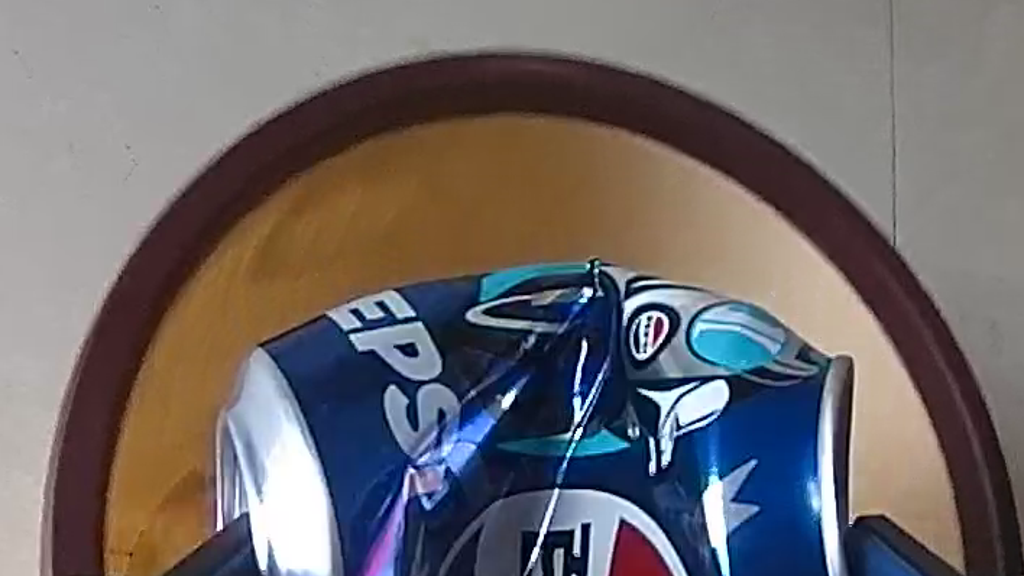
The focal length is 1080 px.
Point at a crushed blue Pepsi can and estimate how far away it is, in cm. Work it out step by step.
Pixel: (547, 508)
Edge pixels: (257, 559), (845, 523)
Apparent size = √((845 − 257)² + (559 − 523)²) = 589 px
Physical size ≈ 7.2 cm
Depth = focal length × physical size / apparent size = 1080 × 7.2 / 589 = 13.2 cm
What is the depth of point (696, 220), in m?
0.30
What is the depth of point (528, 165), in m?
0.29
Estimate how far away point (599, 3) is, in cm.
64.0
